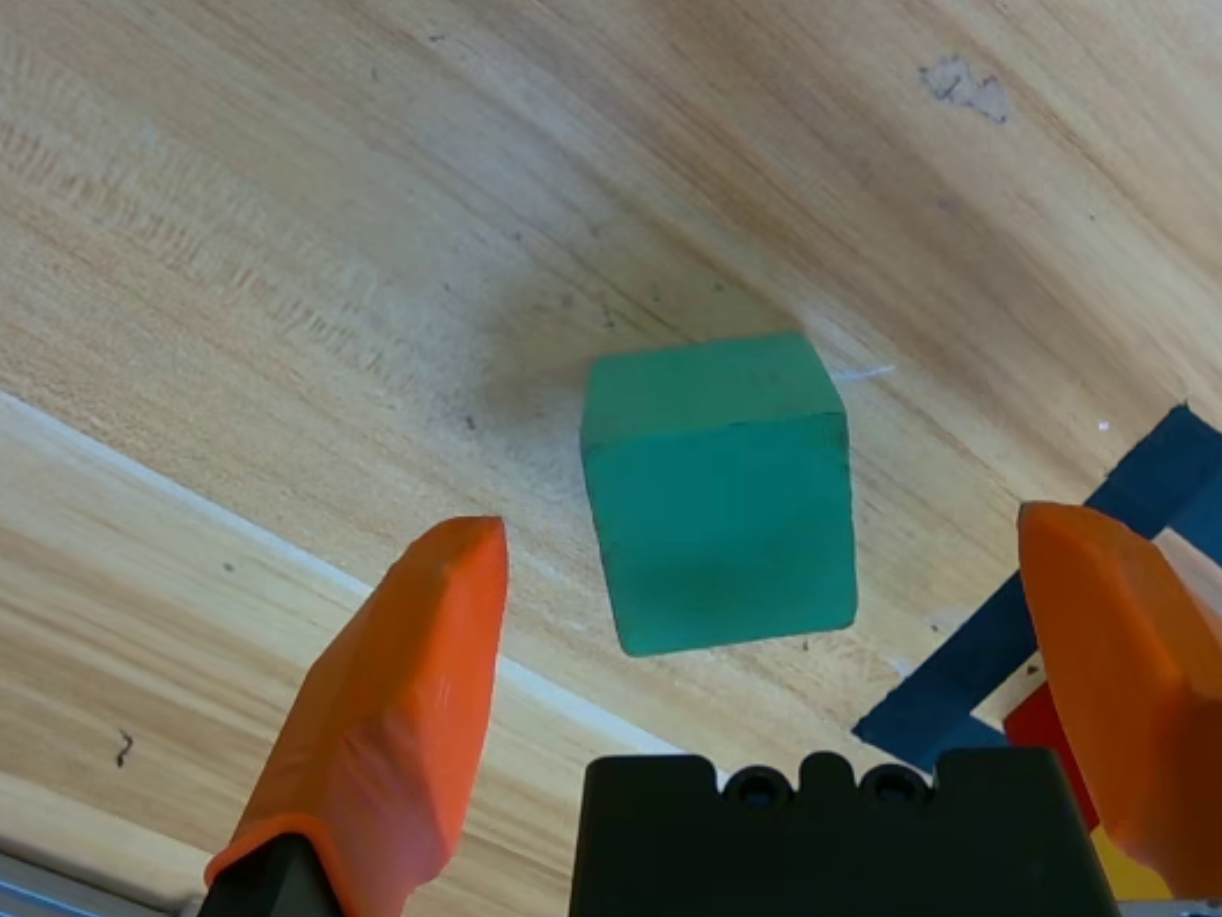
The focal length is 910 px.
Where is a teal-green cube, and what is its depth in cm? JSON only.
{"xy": [713, 441], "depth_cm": 13.6}
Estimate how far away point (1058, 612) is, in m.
0.126
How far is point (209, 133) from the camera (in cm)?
14.9
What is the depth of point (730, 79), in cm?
15.1
